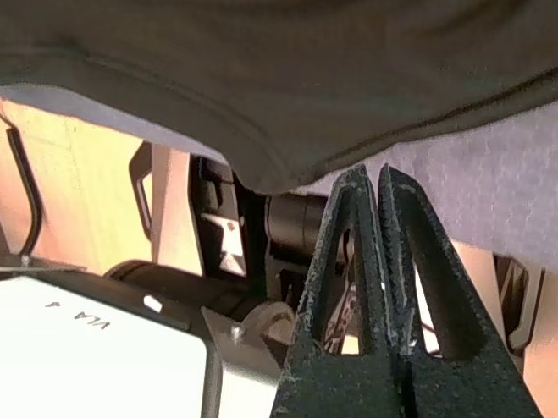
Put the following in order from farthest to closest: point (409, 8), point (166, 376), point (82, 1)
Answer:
point (166, 376)
point (82, 1)
point (409, 8)

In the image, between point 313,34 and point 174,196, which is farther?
point 174,196

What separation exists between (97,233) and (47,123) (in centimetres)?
28.5

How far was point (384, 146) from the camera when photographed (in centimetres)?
17.9

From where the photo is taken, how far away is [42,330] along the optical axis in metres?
0.392

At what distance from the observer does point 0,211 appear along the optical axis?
1.566m

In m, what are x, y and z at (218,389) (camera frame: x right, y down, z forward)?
(-0.040, 0.120, 0.370)

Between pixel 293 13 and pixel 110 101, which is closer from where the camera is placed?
pixel 293 13

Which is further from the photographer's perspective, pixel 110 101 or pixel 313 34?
pixel 110 101

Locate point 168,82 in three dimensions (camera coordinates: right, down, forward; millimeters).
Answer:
(-44, -49, 215)

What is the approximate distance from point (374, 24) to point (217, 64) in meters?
0.063

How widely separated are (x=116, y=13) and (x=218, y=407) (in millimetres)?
266

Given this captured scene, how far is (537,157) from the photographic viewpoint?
16.6 cm

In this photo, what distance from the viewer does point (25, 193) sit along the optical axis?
1423mm

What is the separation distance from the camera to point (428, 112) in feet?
0.530

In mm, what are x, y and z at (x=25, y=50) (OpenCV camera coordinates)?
(-111, -69, 244)

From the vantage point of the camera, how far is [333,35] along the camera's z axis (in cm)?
16.1

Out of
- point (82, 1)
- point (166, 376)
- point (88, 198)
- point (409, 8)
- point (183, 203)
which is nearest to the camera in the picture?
point (409, 8)

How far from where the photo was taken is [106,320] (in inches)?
15.93

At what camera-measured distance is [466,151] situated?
0.178 metres

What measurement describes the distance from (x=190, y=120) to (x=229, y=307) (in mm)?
278

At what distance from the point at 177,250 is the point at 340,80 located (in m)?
0.669

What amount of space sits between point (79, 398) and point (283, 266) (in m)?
0.428
